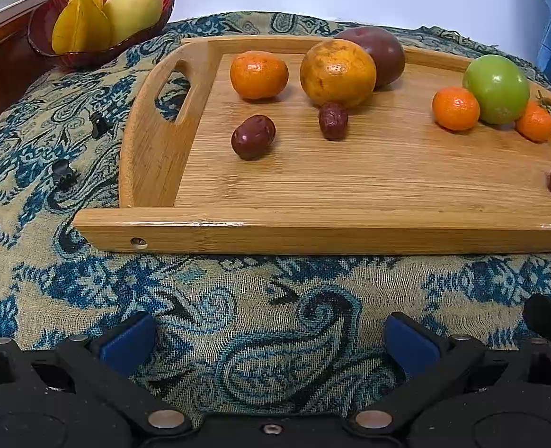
### Depth estimate for point (103, 136), please.
About 241 mm.

### Estimate the distance from the camera to point (141, 329).
The depth is 120 mm.

### Need the closer of point (451, 69) and point (99, 179) to the camera.
Point (99, 179), it seems.

### is point (329, 402) more distant from the lens than point (308, 297)
Yes or no?
no

